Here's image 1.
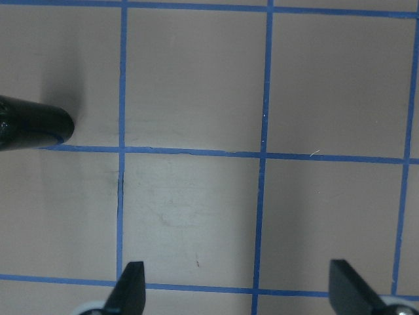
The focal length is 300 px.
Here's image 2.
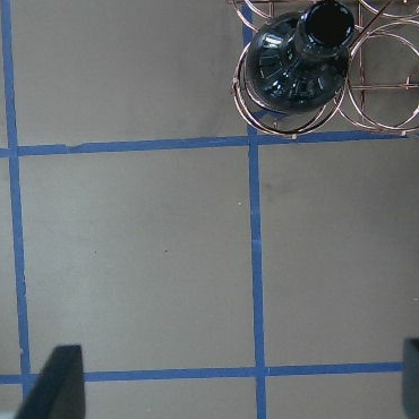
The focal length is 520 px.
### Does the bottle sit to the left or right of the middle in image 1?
left

